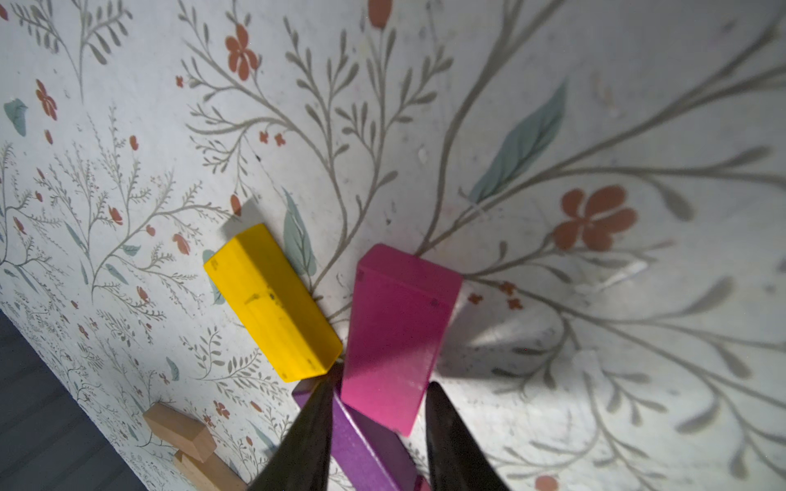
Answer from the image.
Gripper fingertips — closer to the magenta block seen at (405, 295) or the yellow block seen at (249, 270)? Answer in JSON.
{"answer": "magenta block"}
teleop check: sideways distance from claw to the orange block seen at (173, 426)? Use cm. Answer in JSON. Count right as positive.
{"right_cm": -17.6}
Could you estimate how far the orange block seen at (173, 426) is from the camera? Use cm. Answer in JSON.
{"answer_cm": 23.3}
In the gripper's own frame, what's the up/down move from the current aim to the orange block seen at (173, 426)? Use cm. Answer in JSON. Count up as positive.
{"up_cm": -14.8}
